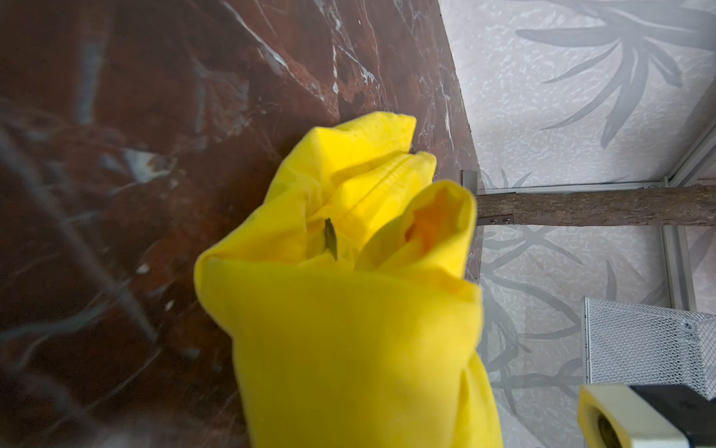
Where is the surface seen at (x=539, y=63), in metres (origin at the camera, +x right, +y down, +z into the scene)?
(0.306, -0.253, 0.431)

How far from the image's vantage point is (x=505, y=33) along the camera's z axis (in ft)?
1.306

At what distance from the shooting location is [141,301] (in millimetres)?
85

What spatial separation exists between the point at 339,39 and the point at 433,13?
9.23 inches

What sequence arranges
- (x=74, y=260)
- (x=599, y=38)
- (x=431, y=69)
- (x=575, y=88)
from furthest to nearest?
(x=575, y=88) > (x=599, y=38) > (x=431, y=69) > (x=74, y=260)

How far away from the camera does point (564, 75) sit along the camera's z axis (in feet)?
1.440

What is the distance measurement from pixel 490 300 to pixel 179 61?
810 millimetres

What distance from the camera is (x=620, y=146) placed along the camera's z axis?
0.551m

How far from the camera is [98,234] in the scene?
0.076 m

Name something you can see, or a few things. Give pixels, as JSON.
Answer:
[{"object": "small dark label", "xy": [330, 243]}, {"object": "shorts", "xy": [347, 331]}]

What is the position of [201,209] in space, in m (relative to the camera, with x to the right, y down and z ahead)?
(-0.062, -0.005, 0.100)

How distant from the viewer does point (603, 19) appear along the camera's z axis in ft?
1.180

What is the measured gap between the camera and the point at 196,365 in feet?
0.328

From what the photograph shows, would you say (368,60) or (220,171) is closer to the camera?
(220,171)

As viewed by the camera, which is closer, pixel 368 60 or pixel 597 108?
pixel 368 60

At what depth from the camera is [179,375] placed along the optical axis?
9.5 centimetres

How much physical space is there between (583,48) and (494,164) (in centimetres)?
30.9

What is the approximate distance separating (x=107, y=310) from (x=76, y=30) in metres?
0.077
